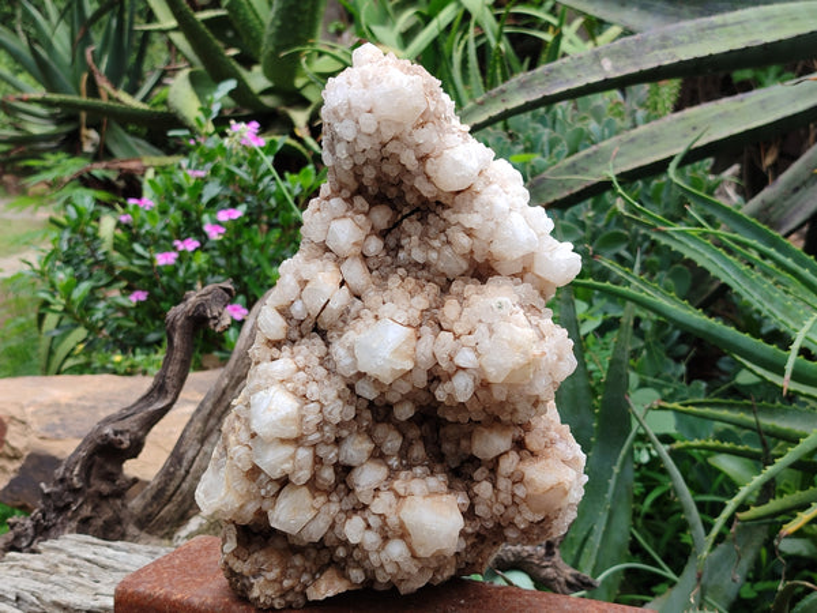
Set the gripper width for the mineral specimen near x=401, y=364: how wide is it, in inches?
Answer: Best guess: 6.0 in.
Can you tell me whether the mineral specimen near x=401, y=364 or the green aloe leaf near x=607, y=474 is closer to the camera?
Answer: The mineral specimen is the nearer one.
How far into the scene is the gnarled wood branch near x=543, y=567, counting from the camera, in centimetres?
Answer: Roughly 79.8 cm from the viewpoint.
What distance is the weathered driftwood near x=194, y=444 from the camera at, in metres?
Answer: Around 0.919 m.
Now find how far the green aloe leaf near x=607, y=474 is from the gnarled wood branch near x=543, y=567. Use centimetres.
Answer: Looks like 8.8 cm.
